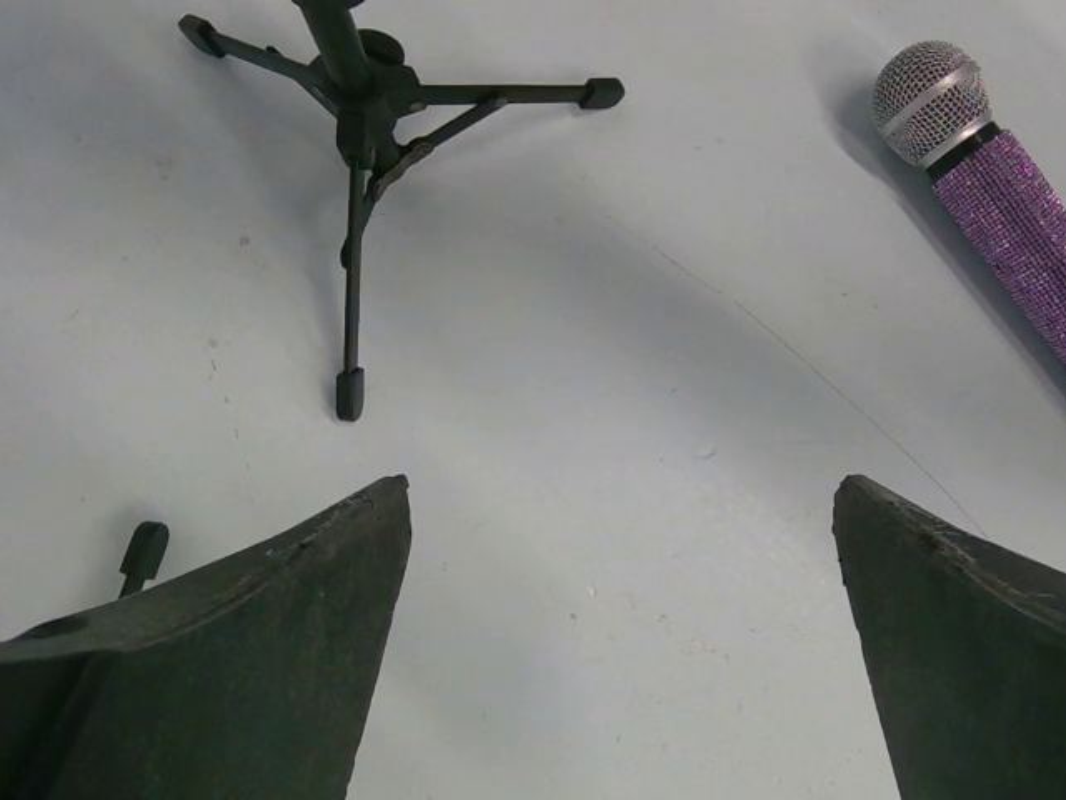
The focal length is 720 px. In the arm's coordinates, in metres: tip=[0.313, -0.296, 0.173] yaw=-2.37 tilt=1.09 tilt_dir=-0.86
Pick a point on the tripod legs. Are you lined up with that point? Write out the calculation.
Tripod legs: at (360, 135)
Spot straight below the gripper: (584, 528)
Gap right in the image ≈ -0.086 m
Gap up in the image ≈ 0.138 m
Image right, in the arm's axes = (cos(yaw), sin(yaw)) = (cos(-2.37), sin(-2.37)) = (-0.717, -0.697)
Image up, in the arm's axes = (-sin(yaw), cos(yaw)) = (0.697, -0.717)
Move = gap right × image right + gap up × image up = -0.086 × (-0.717, -0.697) + 0.138 × (0.697, -0.717) = (0.158, -0.039) m
Target = tip + move = (0.313, -0.296) + (0.158, -0.039) = (0.471, -0.335) m
Distance to move = √(0.158² + (-0.039)²) = 0.163 m
Lined up (within 0.02 m)? 0.163 ≥ 0.02, so no
